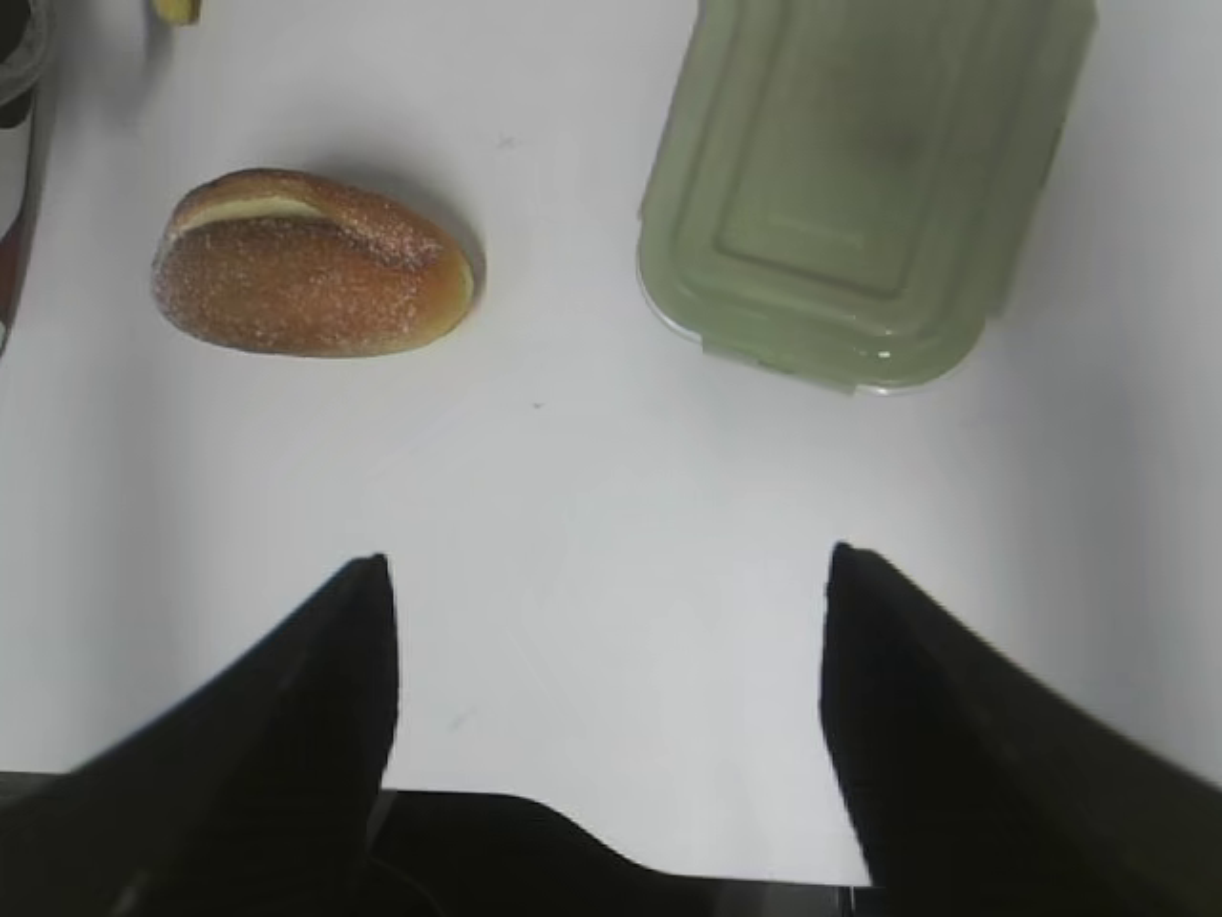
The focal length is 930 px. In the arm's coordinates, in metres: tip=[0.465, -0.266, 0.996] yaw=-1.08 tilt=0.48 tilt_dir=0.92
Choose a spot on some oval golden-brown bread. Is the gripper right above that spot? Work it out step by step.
Oval golden-brown bread: at (317, 262)
Going straight down, the gripper lands at: (721, 499)
Offset right in the picture: about -0.126 m
Offset up in the picture: about 0.079 m
Picture right, in the arm's axes = (cos(yaw), sin(yaw)) = (cos(-1.08), sin(-1.08)) = (0.471, -0.882)
Picture up, in the arm's axes = (-sin(yaw), cos(yaw)) = (0.882, 0.471)
Move = offset right * picture right + offset up * picture up = -0.126 * (0.471, -0.882) + 0.079 * (0.882, 0.471) = (0.010, 0.148) m
Target = tip + move = (0.465, -0.266) + (0.010, 0.148) = (0.475, -0.118) m
Distance to move = sqrt(0.010^2 + 0.148^2) = 0.148 m
Lined up (within 0.02 m)? 0.148 >= 0.02, so no
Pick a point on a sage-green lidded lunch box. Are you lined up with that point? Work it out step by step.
Sage-green lidded lunch box: at (860, 182)
Going straight down, the gripper lands at: (721, 499)
Offset right in the picture: about 0.042 m
Offset up in the picture: about 0.092 m
Picture right, in the arm's axes = (cos(yaw), sin(yaw)) = (cos(-1.08), sin(-1.08)) = (0.471, -0.882)
Picture up, in the arm's axes = (-sin(yaw), cos(yaw)) = (0.882, 0.471)
Move = offset right * picture right + offset up * picture up = 0.042 * (0.471, -0.882) + 0.092 * (0.882, 0.471) = (0.101, 0.006) m
Target = tip + move = (0.465, -0.266) + (0.101, 0.006) = (0.566, -0.260) m
Distance to move = sqrt(0.101^2 + 0.006^2) = 0.101 m
Lined up (within 0.02 m)? 0.101 >= 0.02, so no
